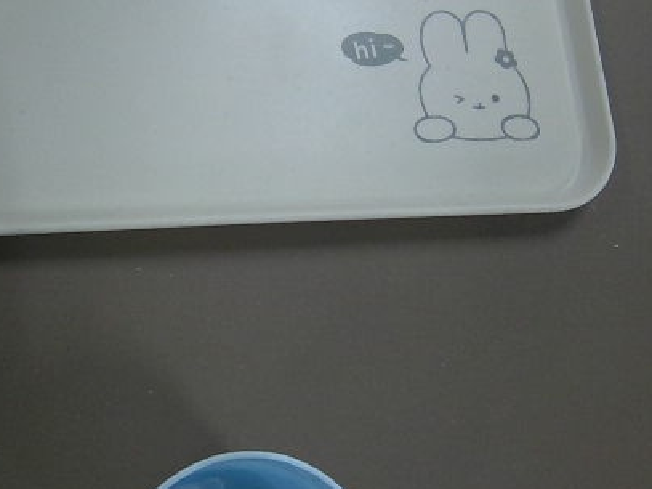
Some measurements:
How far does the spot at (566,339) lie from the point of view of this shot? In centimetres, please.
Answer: 32.7
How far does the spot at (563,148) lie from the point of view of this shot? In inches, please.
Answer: 13.7
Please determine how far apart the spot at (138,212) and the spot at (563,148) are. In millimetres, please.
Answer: 192
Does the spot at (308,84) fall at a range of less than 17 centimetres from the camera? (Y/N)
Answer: N
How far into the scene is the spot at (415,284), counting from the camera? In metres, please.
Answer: 0.313
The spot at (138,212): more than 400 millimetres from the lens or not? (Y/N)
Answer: N
